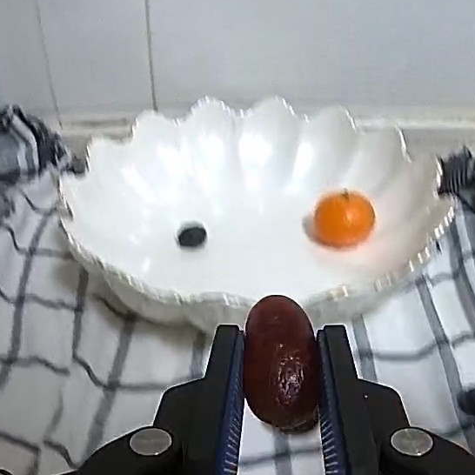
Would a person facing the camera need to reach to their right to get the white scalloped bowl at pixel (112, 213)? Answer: yes
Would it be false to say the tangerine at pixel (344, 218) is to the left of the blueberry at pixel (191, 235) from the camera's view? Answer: yes
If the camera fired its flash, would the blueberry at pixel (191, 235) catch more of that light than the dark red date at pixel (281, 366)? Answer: no
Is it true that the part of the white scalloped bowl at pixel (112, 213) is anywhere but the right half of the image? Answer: yes
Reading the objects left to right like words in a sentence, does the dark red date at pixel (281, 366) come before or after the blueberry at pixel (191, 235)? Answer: after
